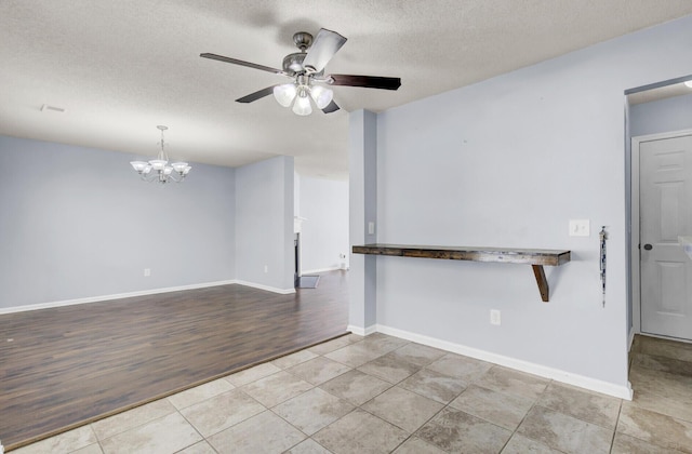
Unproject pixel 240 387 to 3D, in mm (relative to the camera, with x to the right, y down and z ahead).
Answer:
(-760, 1157, 2414)

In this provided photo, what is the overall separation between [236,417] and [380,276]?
1968mm

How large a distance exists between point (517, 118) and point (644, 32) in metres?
0.85

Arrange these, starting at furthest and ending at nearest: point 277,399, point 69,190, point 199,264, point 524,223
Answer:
point 199,264 → point 69,190 → point 524,223 → point 277,399

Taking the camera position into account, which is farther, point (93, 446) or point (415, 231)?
point (415, 231)

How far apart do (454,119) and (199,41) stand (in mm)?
2141

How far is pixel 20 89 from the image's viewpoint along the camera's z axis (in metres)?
2.92

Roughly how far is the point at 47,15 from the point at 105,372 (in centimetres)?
252

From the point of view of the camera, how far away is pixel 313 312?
14.7ft

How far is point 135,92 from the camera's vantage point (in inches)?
119

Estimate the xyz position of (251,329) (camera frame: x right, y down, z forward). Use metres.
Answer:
(-1.07, 1.16, 3.80)

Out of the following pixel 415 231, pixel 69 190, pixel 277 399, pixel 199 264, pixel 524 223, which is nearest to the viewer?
pixel 277 399

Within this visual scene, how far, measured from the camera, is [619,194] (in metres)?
2.22

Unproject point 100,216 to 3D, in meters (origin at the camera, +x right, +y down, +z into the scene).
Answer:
(-3.81, -0.16, 5.20)

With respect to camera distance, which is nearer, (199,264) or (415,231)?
(415,231)

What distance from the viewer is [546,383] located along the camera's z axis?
243 centimetres

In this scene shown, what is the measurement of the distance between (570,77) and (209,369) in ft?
11.7

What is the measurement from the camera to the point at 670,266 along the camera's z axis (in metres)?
3.32

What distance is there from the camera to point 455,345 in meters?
3.01

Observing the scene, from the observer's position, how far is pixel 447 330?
307 centimetres

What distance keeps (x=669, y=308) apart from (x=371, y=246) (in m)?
3.05

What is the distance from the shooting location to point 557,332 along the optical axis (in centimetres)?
247

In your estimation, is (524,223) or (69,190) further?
(69,190)
